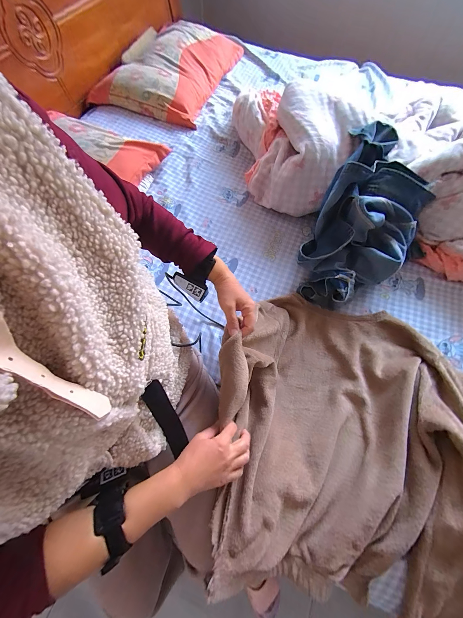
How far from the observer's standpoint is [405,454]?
1.571ft

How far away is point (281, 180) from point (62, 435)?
2.576 ft

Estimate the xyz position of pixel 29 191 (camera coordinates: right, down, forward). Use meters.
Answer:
(-0.147, -0.086, 0.175)

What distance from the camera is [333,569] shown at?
0.431 metres

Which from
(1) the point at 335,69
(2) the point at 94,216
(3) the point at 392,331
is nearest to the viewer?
(2) the point at 94,216

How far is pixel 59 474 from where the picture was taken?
21.8cm

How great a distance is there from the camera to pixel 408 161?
705 millimetres

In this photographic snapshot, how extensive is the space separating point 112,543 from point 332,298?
0.627 metres

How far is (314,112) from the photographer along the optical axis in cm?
72.5

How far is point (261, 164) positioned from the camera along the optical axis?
80.3 cm

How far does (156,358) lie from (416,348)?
63.4 centimetres

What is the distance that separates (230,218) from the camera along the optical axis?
82.7 cm

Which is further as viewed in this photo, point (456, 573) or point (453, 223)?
point (453, 223)

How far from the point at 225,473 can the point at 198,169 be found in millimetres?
970

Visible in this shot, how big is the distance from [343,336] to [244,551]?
491 millimetres

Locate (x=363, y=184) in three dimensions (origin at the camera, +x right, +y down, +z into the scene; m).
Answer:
(0.356, -0.334, 0.645)

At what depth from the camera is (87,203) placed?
20.3 cm

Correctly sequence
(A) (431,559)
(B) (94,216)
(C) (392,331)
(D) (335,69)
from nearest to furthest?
(B) (94,216)
(A) (431,559)
(C) (392,331)
(D) (335,69)

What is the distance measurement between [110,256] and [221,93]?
140.2 centimetres

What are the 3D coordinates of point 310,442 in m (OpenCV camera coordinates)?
(0.172, 0.292, 0.524)

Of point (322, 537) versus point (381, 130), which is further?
point (381, 130)

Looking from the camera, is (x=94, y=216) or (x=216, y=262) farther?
(x=216, y=262)

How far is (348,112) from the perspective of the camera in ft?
2.409
